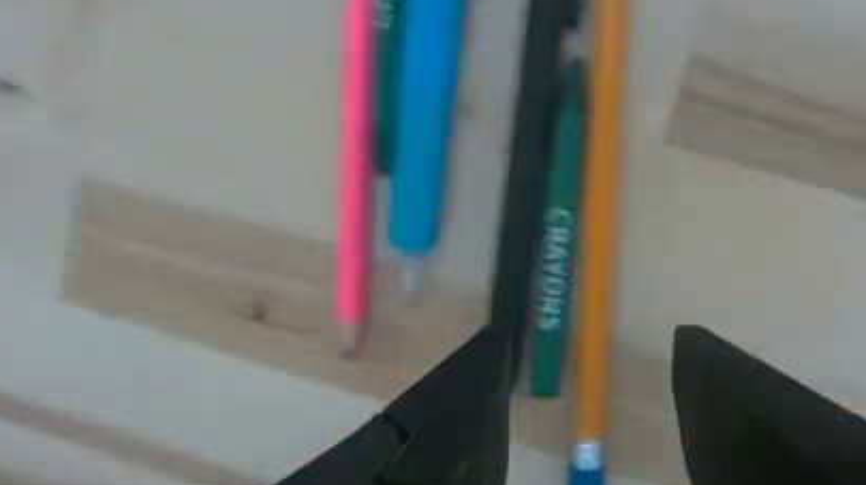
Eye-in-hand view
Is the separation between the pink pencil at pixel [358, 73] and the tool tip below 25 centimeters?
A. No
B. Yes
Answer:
B
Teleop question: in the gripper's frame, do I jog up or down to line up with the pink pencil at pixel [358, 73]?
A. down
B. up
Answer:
B
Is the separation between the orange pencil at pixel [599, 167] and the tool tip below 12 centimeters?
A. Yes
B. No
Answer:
A
